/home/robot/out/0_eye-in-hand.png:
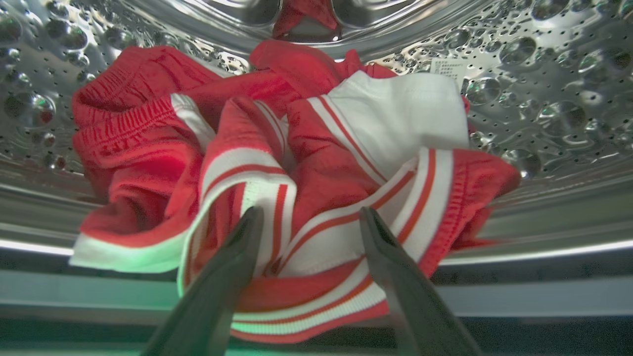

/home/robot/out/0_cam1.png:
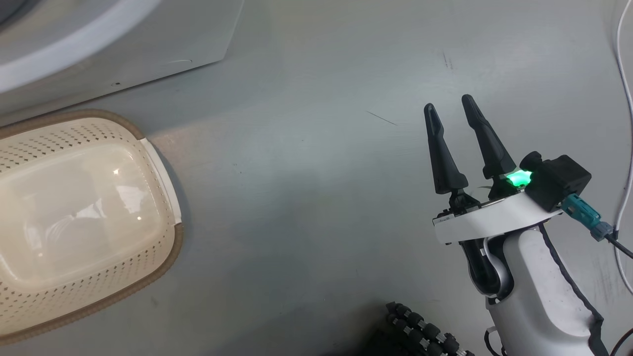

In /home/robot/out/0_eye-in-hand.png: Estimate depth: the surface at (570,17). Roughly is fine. 0.17 metres
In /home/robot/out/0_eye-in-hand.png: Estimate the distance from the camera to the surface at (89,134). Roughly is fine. 0.13 metres
